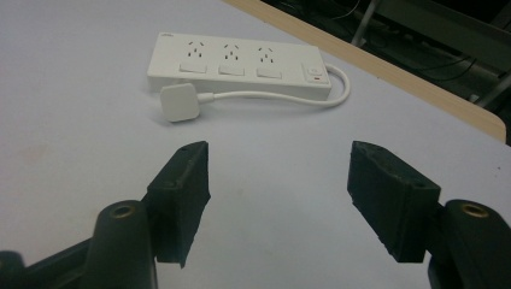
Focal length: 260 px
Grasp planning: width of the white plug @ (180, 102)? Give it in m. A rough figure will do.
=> 0.04 m or so.
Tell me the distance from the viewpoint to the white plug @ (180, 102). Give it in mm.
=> Close to 265 mm.
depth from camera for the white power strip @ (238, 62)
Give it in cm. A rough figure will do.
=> Approximately 32 cm.
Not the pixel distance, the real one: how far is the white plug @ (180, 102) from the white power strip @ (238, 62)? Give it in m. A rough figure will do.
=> Looks like 0.10 m.
